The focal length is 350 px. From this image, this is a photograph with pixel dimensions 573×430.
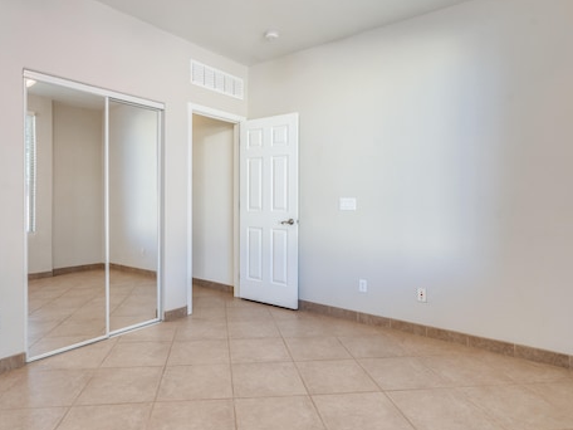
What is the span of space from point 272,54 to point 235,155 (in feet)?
4.14

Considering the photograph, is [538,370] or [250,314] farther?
[250,314]

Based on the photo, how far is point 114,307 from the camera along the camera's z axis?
10.1 ft

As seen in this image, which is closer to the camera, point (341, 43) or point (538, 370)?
point (538, 370)

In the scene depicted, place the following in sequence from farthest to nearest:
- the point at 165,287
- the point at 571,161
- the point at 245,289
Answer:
1. the point at 245,289
2. the point at 165,287
3. the point at 571,161

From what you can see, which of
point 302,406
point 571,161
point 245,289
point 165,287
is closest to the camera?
point 302,406

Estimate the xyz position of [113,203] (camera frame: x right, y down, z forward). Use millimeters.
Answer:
(-1591, -111, 3012)

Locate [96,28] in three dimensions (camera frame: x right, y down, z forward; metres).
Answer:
(-1.61, -1.58, 2.71)

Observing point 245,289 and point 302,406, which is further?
point 245,289

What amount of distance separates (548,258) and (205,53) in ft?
12.0

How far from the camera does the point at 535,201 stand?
282cm

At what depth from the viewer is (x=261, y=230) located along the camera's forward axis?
4.10m

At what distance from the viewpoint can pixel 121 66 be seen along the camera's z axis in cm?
291

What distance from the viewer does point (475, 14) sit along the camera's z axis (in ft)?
9.76

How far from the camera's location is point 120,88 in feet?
9.55

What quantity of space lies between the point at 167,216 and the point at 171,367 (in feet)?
4.78

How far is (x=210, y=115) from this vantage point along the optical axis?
12.6ft

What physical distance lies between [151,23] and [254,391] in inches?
128

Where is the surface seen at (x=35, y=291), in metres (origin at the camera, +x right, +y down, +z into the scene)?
(-1.94, 0.59, 2.50)

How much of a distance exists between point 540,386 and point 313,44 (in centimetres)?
349

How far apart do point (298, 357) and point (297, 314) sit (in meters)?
1.05

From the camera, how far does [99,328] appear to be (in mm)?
2924

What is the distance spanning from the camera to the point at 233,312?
377 centimetres
